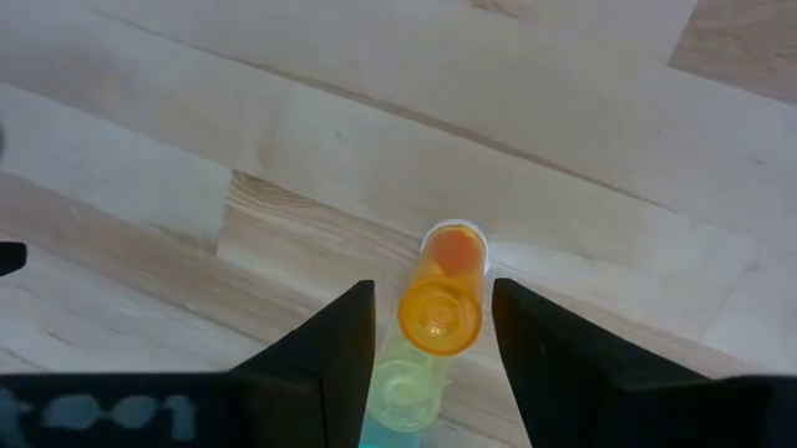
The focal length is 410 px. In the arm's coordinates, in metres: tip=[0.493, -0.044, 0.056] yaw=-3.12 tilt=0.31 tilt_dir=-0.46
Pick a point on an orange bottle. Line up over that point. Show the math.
Orange bottle: pixel (438, 309)
Spot straight below the gripper: (439, 298)
Gap right in the image ≈ 0.002 m
Gap up in the image ≈ 0.000 m
Image right, in the arm's axes = (cos(yaw), sin(yaw)) = (cos(-3.12), sin(-3.12)) = (-1.000, -0.022)
Image up, in the arm's axes = (-sin(yaw), cos(yaw)) = (0.022, -1.000)
Move = gap right × image right + gap up × image up = 0.002 × (-1.000, -0.022) + 0.000 × (0.022, -1.000) = (-0.002, 0.000) m
Goal = tip + move = (0.493, -0.044) + (-0.002, 0.000) = (0.491, -0.044) m
Distance to move = √((-0.002)² + 0.000²) = 0.002 m
Already lined up (within 0.02 m)? 0.002 < 0.02, so yes
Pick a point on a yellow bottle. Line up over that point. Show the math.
Yellow bottle: pixel (405, 388)
Spot straight below the gripper: (439, 298)
Gap right in the image ≈ -0.008 m
Gap up in the image ≈ -0.026 m
Image right, in the arm's axes = (cos(yaw), sin(yaw)) = (cos(-3.12), sin(-3.12)) = (-1.000, -0.022)
Image up, in the arm's axes = (-sin(yaw), cos(yaw)) = (0.022, -1.000)
Move = gap right × image right + gap up × image up = -0.008 × (-1.000, -0.022) + (-0.026) × (0.022, -1.000) = (0.007, 0.026) m
Goal = tip + move = (0.493, -0.044) + (0.007, 0.026) = (0.500, -0.018) m
Distance to move = √(0.007² + 0.026²) = 0.027 m
Already lined up (within 0.02 m)? 0.027 ≥ 0.02, so no
